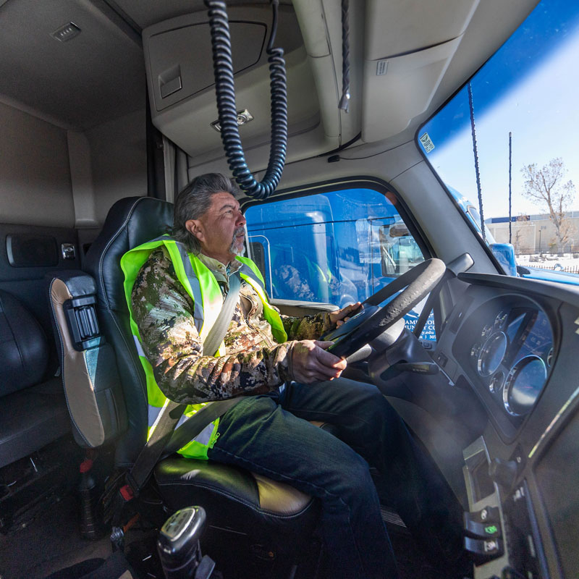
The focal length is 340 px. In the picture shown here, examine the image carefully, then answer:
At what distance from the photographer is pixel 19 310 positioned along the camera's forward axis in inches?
80.2

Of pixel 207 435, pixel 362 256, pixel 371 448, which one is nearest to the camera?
pixel 207 435

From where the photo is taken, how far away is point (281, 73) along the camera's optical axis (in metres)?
0.99

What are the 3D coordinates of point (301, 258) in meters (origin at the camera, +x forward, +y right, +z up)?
(2.63, 0.09, 0.24)

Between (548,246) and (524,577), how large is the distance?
101cm

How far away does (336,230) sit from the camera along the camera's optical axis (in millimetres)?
2365

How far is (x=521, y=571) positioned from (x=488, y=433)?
0.40 meters

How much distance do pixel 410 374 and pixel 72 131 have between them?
2.99 meters

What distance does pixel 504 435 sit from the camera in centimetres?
94

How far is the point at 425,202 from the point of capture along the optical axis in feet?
5.77

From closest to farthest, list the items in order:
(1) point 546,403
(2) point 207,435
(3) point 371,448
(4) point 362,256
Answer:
(1) point 546,403, (2) point 207,435, (3) point 371,448, (4) point 362,256

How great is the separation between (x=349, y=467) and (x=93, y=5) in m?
2.19

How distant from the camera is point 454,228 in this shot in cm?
171

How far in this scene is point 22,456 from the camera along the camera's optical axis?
5.16 ft

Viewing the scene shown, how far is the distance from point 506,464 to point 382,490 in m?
0.71

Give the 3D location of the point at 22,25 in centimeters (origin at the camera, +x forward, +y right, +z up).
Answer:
(162, -128, 126)

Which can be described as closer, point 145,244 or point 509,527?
point 509,527

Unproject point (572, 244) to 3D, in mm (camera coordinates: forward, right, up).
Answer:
(1162, 968, 155)

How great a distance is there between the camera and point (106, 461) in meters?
1.77

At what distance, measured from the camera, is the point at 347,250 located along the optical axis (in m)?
2.39

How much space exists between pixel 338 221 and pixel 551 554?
192 cm

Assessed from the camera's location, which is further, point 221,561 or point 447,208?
point 447,208
